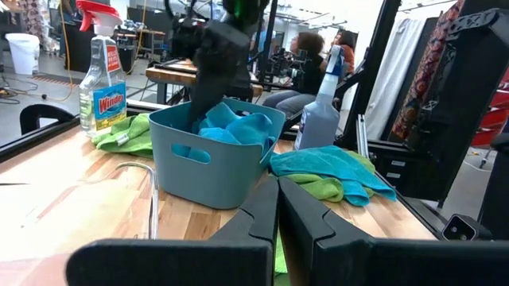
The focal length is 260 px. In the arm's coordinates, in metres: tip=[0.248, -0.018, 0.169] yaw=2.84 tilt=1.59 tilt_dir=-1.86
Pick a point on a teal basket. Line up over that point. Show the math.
Teal basket: at (208, 162)
Spot straight below the gripper: below the image
Error right in the image: about -0.066 m
Error up in the image: about 0.247 m
Image right, in the arm's axes = (cos(yaw), sin(yaw)) = (cos(2.84), sin(2.84)) = (-0.955, 0.297)
Image up, in the arm's axes = (-sin(yaw), cos(yaw)) = (-0.297, -0.955)
Move = error right * image right + error up * image up = -0.066 * (-0.955, 0.297) + 0.247 * (-0.297, -0.955) = (-0.010, -0.255) m
New position = tip + move = (0.248, -0.018) + (-0.010, -0.255) = (0.238, -0.273) m
Length of the move = sqrt((-0.010)^2 + (-0.255)^2) = 0.255 m
Lined up already (within 0.02 m)? 0.255 >= 0.02, so no
